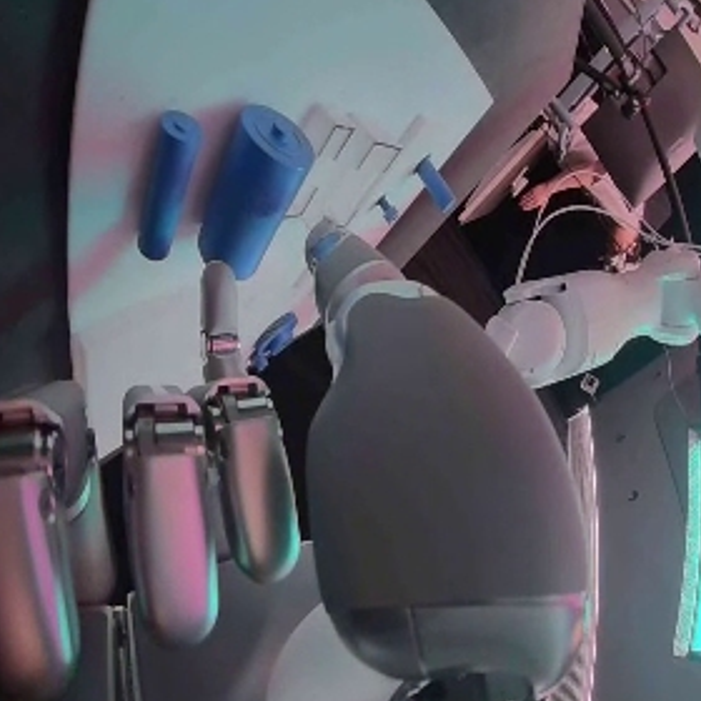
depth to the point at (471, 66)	21.9 cm
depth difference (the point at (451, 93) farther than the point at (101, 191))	14.1 cm
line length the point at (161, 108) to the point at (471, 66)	23.3 cm
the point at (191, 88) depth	8.9 cm
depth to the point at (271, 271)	25.3 cm
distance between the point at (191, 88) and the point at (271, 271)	16.6 cm
